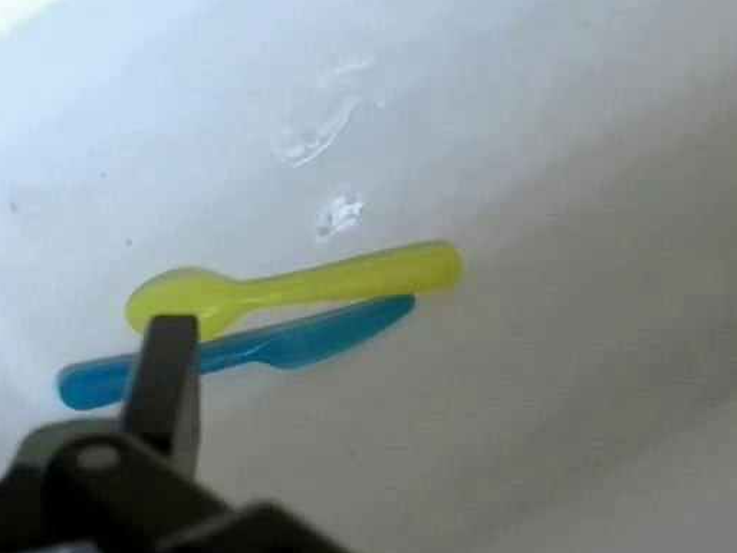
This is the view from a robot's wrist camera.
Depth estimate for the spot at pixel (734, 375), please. About 22.9 inches
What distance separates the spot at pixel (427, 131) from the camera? About 18.7 inches
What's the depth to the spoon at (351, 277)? About 19.6 inches
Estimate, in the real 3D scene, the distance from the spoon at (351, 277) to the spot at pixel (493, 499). About 6.4 inches
